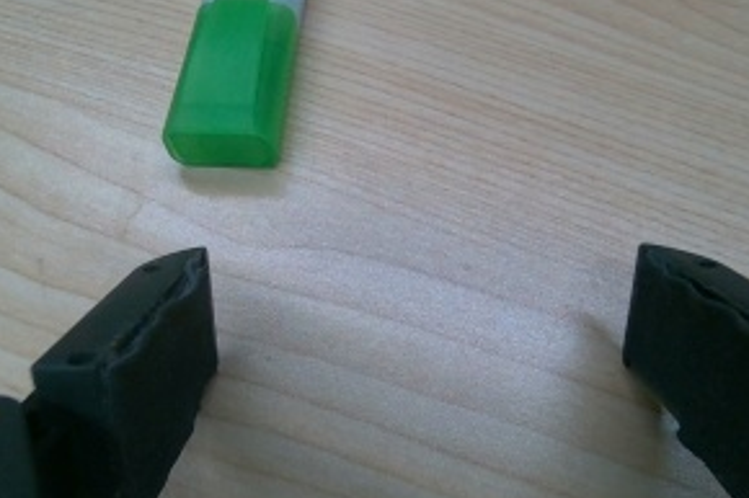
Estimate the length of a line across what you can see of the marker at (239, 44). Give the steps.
Real size ≈ 2.3 cm
Edges: (192, 37), (294, 53)
Size in the image = √((294 - 192)² + (53 - 37)²) = 103 px
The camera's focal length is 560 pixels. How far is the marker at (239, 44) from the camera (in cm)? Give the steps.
Distance = focal length × real size / size in the image = 560 × 2.3 / 103 = 12.5 cm
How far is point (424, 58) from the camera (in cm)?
14.5
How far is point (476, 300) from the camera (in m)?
0.113
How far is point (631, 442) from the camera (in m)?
0.100
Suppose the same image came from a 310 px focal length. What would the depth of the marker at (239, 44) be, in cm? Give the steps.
Distance = focal length × real size / size in the image = 310 × 2.3 / 103 = 6.9 cm
